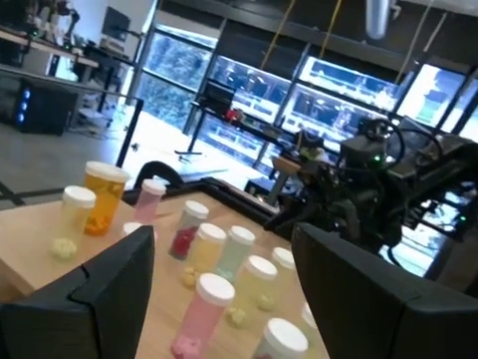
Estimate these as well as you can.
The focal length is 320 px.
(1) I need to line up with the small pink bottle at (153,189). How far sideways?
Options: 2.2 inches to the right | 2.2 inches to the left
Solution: 2.2 inches to the left
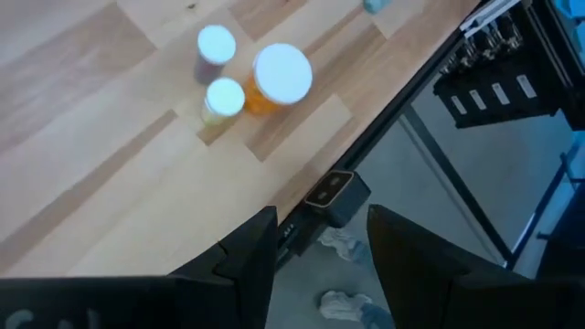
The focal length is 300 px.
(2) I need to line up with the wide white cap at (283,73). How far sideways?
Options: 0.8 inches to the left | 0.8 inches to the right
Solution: 0.8 inches to the left
